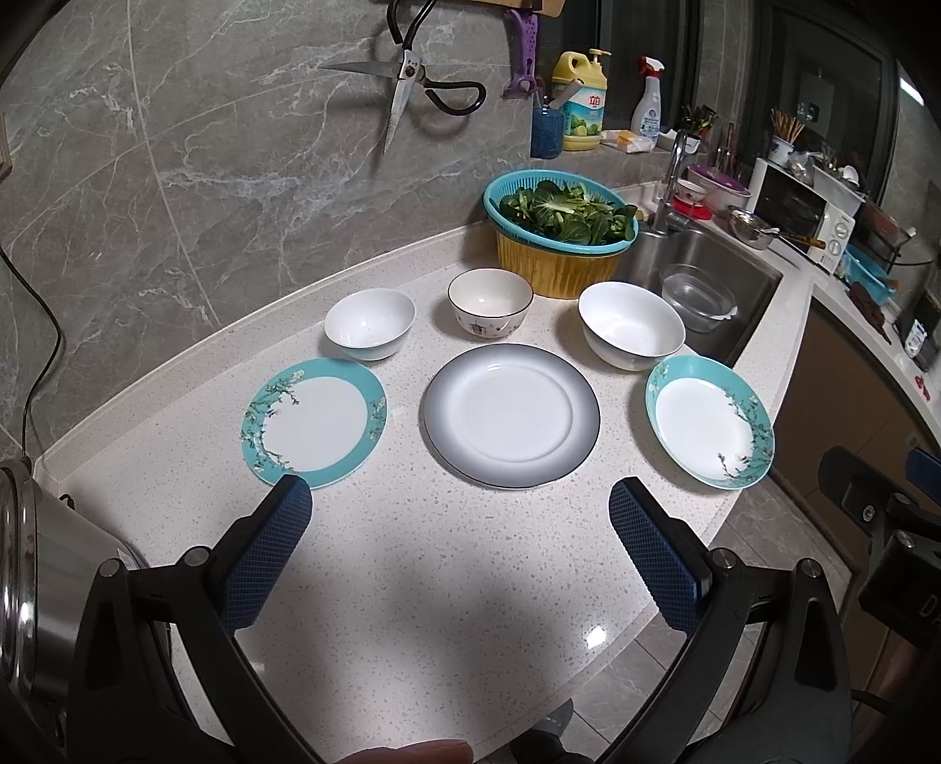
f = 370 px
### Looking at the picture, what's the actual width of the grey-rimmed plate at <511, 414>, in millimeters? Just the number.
244

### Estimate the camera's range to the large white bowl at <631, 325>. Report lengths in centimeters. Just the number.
60.3

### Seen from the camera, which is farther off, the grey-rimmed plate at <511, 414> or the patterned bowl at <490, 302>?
patterned bowl

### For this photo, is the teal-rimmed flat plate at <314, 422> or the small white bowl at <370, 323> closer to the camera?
teal-rimmed flat plate

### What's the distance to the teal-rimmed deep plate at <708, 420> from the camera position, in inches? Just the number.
19.3

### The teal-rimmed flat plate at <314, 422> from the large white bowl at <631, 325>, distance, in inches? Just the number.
21.6

